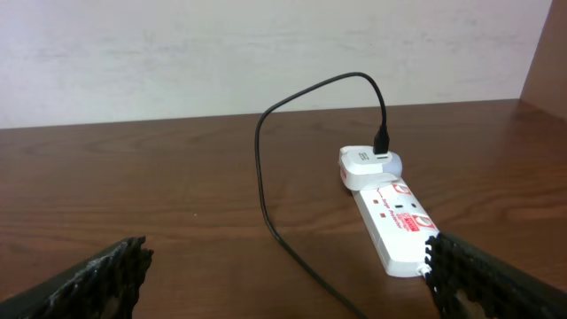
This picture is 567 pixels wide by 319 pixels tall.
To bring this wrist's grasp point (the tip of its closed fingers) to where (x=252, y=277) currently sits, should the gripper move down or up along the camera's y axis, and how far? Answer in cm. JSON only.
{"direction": "down", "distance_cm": 7.9}

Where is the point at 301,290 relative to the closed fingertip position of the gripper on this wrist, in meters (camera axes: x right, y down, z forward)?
(0.019, 0.085, 0.164)

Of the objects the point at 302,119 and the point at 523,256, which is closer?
the point at 523,256

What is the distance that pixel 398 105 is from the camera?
61.8 centimetres

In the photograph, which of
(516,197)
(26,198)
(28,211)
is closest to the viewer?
(516,197)

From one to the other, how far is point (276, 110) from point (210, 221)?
1.087 feet

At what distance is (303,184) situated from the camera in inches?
15.43

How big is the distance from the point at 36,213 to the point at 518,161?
68.0cm

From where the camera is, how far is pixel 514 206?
342 millimetres

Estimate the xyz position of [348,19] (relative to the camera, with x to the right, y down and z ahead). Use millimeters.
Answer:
(124, -255, 524)

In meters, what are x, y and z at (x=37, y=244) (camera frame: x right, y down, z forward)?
(-0.283, 0.100, 0.331)

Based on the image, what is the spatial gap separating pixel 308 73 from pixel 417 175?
0.951 feet

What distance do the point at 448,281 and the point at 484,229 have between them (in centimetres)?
29.9

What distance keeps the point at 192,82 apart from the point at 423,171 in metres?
0.445

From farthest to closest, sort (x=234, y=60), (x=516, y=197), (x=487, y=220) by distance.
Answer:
1. (x=234, y=60)
2. (x=516, y=197)
3. (x=487, y=220)

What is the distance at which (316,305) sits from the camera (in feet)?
0.807

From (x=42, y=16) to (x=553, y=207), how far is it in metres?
0.818

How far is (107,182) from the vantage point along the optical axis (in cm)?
42.9

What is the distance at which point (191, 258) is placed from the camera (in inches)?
11.75

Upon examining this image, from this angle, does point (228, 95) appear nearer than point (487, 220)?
No

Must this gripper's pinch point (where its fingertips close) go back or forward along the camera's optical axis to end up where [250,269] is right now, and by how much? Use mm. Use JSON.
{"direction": "forward", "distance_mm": 187}

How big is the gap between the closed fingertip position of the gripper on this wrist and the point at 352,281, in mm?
196

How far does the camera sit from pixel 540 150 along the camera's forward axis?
442 millimetres

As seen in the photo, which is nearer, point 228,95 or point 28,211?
point 28,211

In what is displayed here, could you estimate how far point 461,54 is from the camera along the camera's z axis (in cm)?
56.6

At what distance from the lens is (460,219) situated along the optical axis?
0.328 meters

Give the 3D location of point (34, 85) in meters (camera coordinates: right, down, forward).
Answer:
(-0.483, -0.142, 0.558)
